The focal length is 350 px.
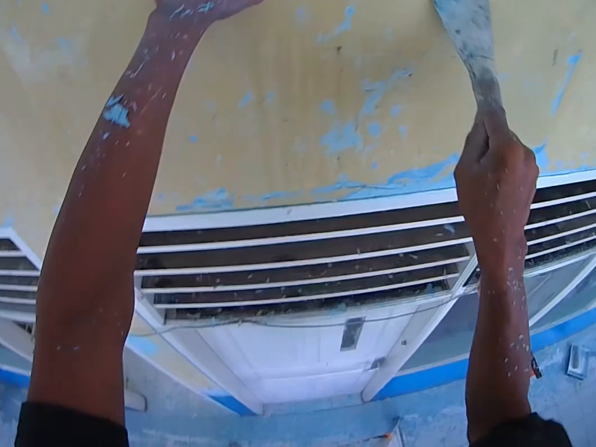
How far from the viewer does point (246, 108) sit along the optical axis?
15.45 inches

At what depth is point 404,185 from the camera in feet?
1.704

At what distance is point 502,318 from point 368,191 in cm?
29.0

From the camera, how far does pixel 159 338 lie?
100.8cm

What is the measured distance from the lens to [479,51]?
29.4 cm

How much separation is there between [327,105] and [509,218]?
0.244m

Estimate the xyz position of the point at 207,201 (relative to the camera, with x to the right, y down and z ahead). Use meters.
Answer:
(-0.136, -0.032, 0.512)

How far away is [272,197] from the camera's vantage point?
1.695ft

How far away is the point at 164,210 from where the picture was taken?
1.701 feet

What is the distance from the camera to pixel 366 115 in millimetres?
413

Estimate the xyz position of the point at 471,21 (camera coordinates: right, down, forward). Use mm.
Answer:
(185, -210, 288)

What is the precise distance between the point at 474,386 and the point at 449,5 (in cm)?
42.3

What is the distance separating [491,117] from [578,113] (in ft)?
1.126

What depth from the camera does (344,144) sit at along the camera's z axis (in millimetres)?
447

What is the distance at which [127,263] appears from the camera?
0.758ft

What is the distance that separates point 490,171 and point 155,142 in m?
0.280

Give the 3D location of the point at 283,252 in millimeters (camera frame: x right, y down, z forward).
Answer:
(-28, 59, 697)
